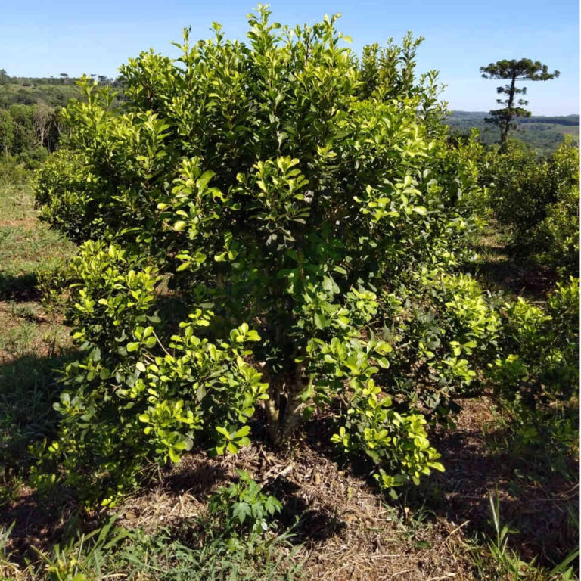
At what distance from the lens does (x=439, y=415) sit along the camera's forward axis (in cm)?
348

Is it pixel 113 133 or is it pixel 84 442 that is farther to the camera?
pixel 84 442

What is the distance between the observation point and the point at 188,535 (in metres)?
2.98

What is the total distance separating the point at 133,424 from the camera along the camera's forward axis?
8.19 ft

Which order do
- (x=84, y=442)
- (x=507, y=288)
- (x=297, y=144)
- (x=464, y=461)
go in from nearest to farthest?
1. (x=297, y=144)
2. (x=84, y=442)
3. (x=464, y=461)
4. (x=507, y=288)

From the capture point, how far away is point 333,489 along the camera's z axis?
3355 mm

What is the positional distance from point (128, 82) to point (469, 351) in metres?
2.95

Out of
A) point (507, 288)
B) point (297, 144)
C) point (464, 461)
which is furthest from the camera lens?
point (507, 288)

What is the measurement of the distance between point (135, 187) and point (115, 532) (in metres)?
2.31

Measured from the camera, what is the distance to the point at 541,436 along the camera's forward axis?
3.08 meters

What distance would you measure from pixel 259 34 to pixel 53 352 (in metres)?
4.65

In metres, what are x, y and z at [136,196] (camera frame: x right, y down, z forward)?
(-0.93, -0.57, 2.59)

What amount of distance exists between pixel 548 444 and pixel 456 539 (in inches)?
35.7

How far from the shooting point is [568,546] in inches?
112

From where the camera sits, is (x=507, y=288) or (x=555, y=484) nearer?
(x=555, y=484)

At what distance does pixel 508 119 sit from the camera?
27.1 metres

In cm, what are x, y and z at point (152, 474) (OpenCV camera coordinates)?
(-112, 149, 347)

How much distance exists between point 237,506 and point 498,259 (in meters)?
8.55

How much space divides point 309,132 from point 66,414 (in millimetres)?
2229

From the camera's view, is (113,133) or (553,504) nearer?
(113,133)

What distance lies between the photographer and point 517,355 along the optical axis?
9.83 feet

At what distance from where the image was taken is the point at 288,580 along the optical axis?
104 inches

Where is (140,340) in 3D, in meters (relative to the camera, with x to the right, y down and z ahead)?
(-0.87, 0.29, 2.48)
